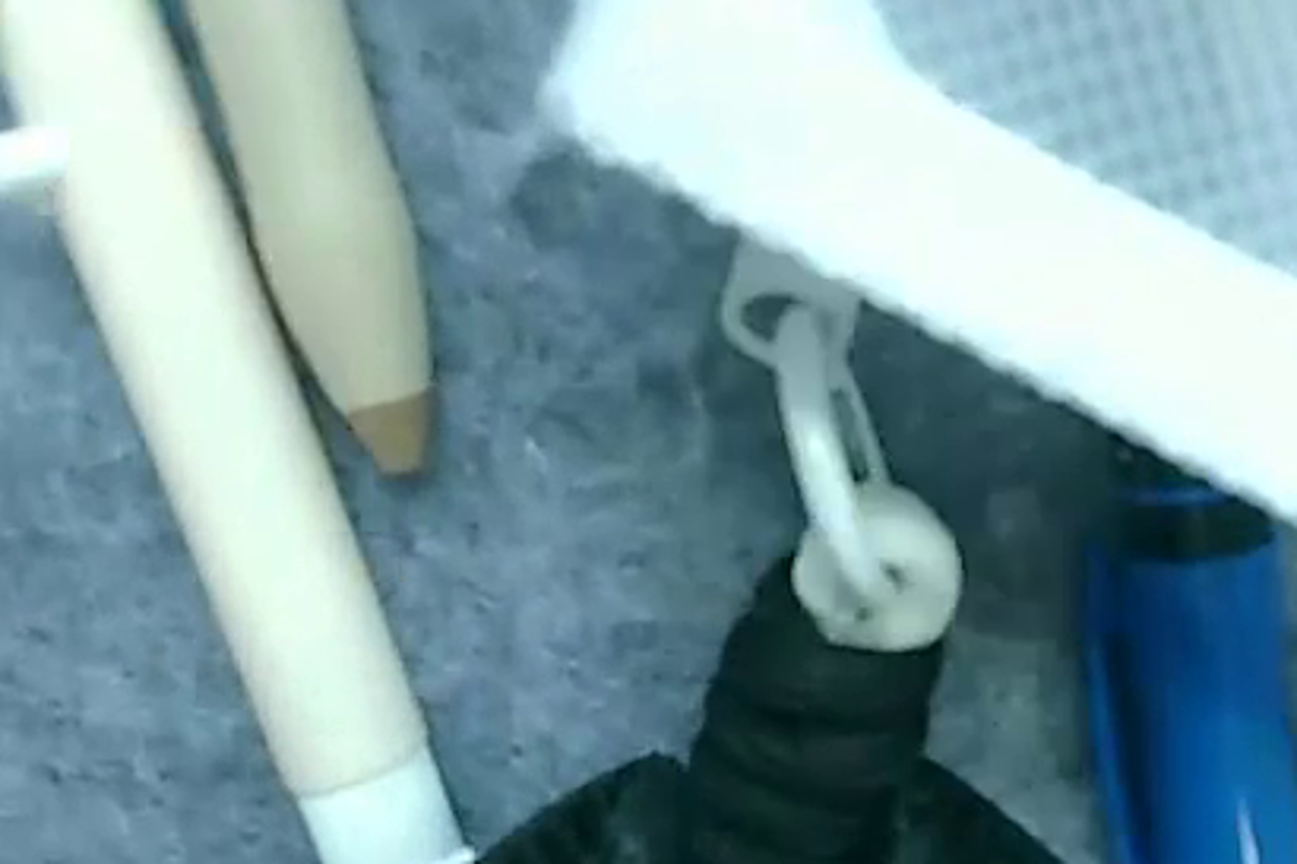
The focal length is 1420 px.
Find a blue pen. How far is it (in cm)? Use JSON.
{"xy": [1187, 625], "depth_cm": 10.3}
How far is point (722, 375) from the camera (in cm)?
11.2
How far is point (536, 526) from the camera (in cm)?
11.7
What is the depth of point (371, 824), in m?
0.116
